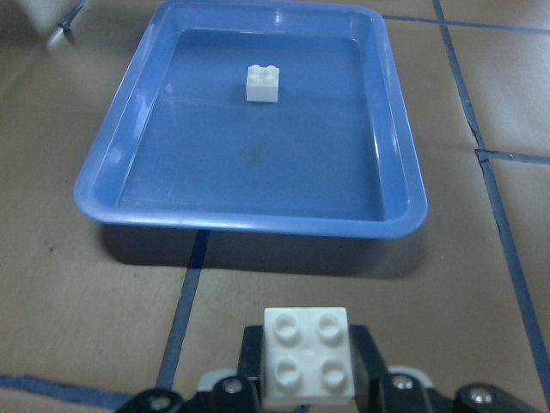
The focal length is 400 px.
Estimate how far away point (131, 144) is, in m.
0.357
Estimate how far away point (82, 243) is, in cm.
29.9
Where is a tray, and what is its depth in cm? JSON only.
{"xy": [186, 155], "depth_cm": 35.9}
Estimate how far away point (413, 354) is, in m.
0.255
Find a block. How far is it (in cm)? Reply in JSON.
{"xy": [262, 79], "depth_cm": 39.9}
